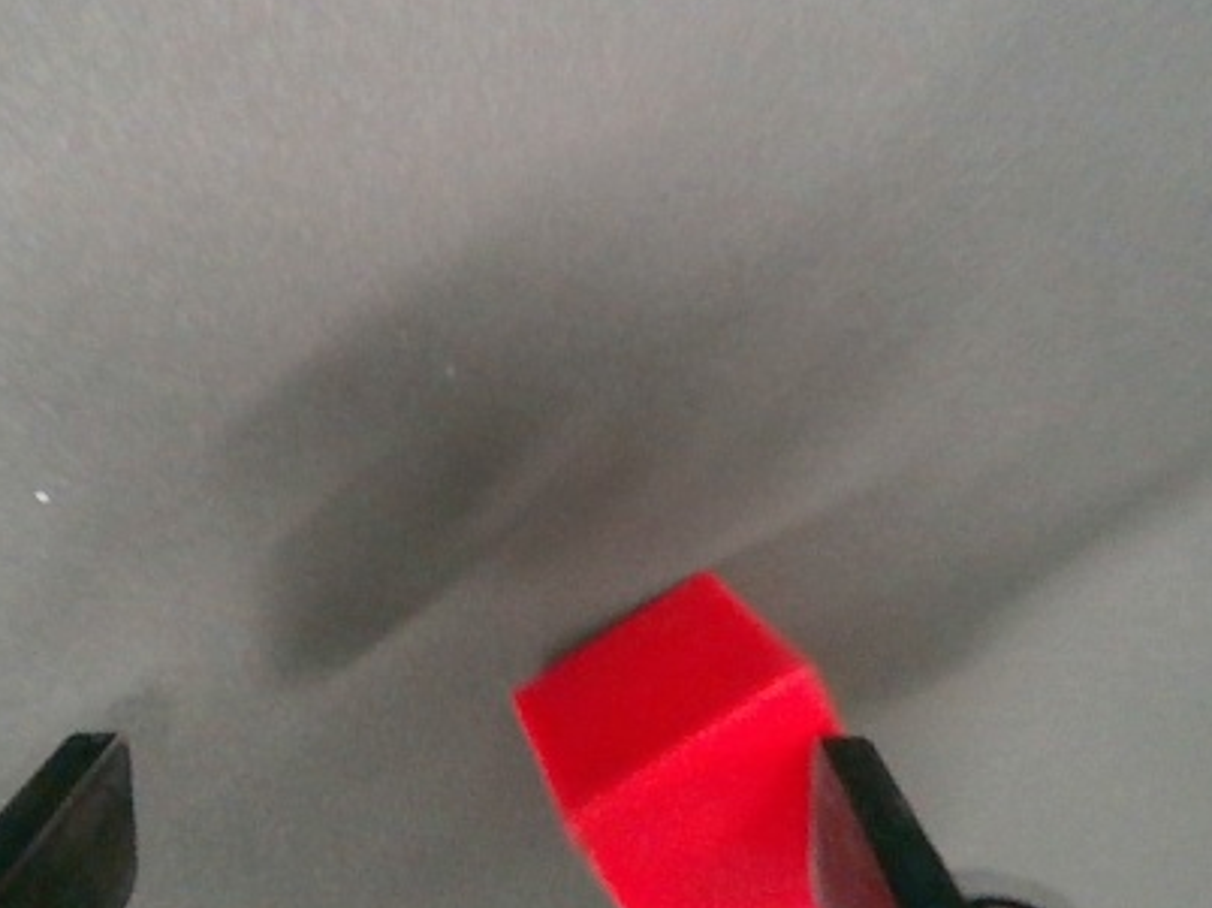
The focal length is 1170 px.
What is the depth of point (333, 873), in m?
0.178
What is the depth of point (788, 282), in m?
0.160
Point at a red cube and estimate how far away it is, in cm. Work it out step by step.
Position in the image: (679, 725)
Edge pixels: (593, 861), (830, 706)
Size in the image = √((830 - 593)² + (861 - 706)²) = 283 px
Real size ≈ 3.5 cm
Depth = focal length · real size / size in the image = 1170 · 3.5 / 283 = 14.5 cm
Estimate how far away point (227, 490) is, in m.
0.161
